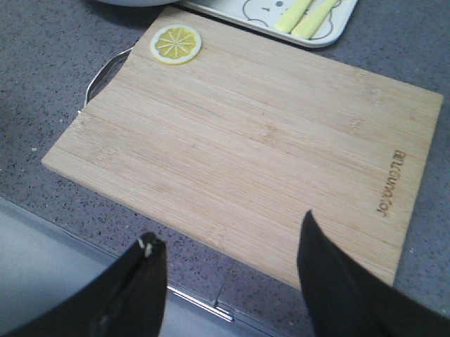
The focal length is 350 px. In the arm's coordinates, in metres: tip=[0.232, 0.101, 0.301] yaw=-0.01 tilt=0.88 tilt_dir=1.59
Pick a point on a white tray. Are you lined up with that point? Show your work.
White tray: pixel (250, 14)
Where the gripper would land, going straight down: (240, 318)
Gap right in the image ≈ 0.026 m
Gap up in the image ≈ 0.348 m
Image right, in the arm's axes = (cos(yaw), sin(yaw)) = (cos(-0.01), sin(-0.01)) = (1.000, -0.010)
Image up, in the arm's axes = (-sin(yaw), cos(yaw)) = (0.010, 1.000)
Move = gap right × image right + gap up × image up = 0.026 × (1.000, -0.010) + 0.348 × (0.010, 1.000) = (0.029, 0.348) m
Target = tip + move = (0.232, 0.101) + (0.029, 0.348) = (0.261, 0.449) m
Distance to move = √(0.029² + 0.348²) = 0.349 m
Lined up (within 0.02 m)? 0.349 ≥ 0.02, so no
